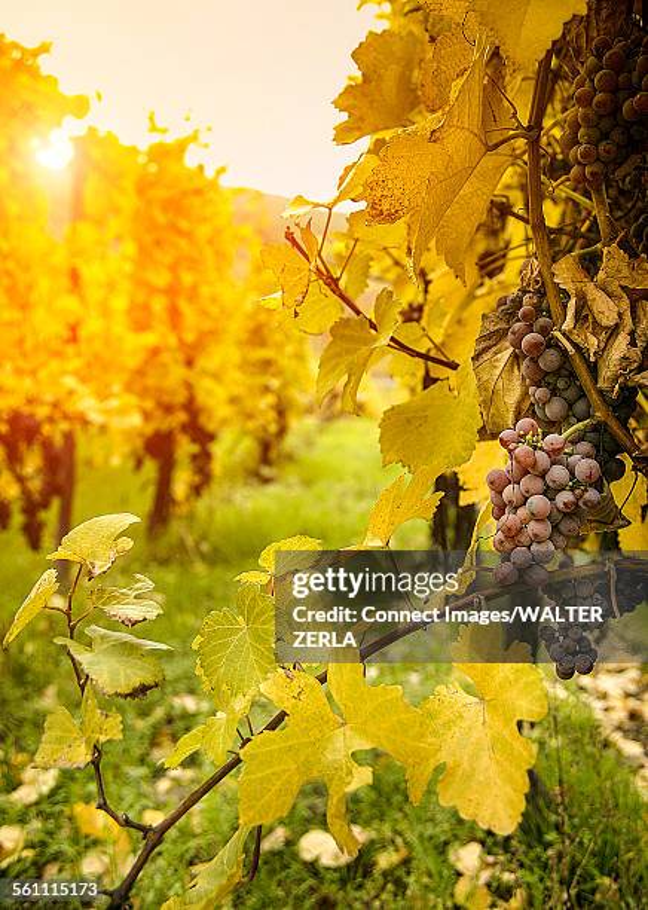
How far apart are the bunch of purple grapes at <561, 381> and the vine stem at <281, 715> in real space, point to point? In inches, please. 10.2
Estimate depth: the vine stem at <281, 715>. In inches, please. 30.0
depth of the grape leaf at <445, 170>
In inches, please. 26.5
